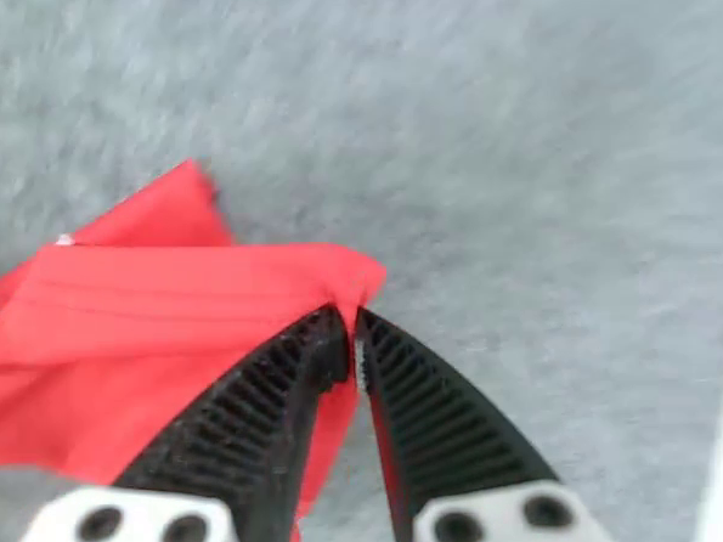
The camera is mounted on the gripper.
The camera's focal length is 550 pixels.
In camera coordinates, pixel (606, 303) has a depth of 0.35 m.
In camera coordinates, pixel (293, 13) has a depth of 0.28 m.
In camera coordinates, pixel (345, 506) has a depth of 0.32 m.
